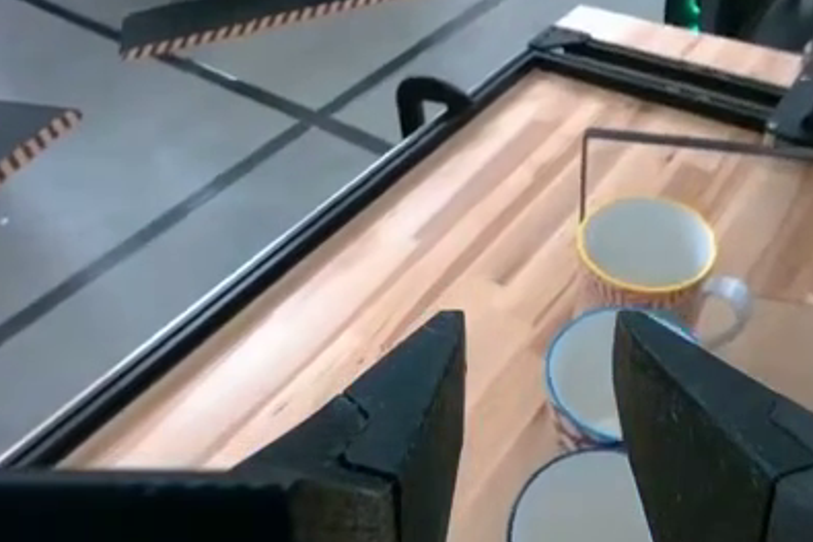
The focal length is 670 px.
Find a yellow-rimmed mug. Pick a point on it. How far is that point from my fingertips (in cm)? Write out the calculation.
Where the fingertips would meet: at (549, 343), depth ≈ 11.0 cm
Yellow-rimmed mug: at (645, 240), depth ≈ 41.7 cm
Ahead = object depth − fingertip depth = 41.7 − 11.0 = 30.7 cm
Right of the fingertips ≈ 8.8 cm
Down from the fingertips ≈ -1.0 cm
Total distance = √(ahead² + right² + down²) = √(30.7² + 8.8² + (-1.0)²) = 32.0 cm
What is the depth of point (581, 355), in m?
0.357
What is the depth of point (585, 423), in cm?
32.3
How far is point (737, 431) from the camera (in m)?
0.067
